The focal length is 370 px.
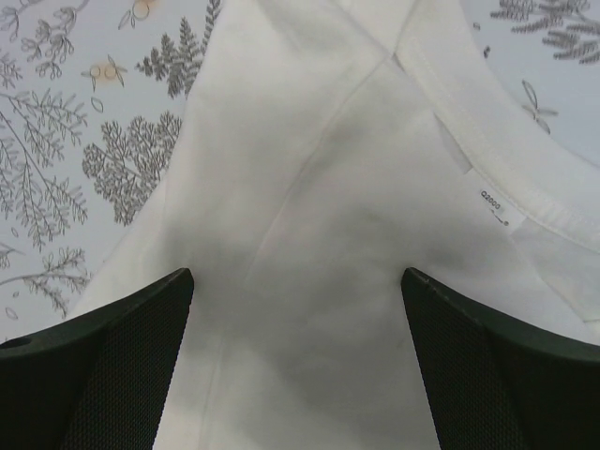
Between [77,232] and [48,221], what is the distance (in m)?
0.019

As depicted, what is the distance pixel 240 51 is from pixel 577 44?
0.436 feet

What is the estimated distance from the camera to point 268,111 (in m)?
0.155

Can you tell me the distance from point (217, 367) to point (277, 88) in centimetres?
12.4

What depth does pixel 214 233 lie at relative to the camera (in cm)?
15.9

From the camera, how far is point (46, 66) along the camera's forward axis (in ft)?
0.624

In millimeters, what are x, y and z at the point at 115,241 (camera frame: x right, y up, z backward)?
(-93, -6, -184)

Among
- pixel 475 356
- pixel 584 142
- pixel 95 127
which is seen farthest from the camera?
pixel 95 127

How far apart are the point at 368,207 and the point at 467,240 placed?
40 mm

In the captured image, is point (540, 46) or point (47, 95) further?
point (47, 95)

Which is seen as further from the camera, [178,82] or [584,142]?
[178,82]

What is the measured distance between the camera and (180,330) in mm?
134

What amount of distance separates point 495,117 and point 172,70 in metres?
0.145

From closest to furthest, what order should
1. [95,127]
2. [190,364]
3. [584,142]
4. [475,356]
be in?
[475,356]
[584,142]
[190,364]
[95,127]

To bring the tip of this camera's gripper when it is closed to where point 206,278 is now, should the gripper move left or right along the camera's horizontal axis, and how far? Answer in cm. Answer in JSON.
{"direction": "left", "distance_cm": 3.9}

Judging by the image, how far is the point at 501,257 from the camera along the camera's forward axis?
0.461 feet

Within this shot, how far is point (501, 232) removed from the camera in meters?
0.141

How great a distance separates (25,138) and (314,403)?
20.0 centimetres

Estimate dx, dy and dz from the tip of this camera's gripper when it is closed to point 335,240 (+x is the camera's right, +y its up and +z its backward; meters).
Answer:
(0.016, 0.015, -0.001)

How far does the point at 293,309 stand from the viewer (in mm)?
154

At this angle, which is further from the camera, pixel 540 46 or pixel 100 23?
pixel 100 23

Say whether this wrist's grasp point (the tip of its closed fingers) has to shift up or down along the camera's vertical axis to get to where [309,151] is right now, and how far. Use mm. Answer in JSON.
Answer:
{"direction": "up", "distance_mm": 51}

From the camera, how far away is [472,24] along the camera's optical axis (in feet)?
0.478

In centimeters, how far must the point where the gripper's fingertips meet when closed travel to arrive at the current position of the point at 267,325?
2.7

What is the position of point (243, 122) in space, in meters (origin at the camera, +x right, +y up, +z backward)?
(-0.024, 0.046, -0.158)

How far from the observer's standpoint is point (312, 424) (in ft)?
0.516

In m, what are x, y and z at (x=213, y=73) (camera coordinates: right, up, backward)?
(-0.039, 0.069, -0.162)
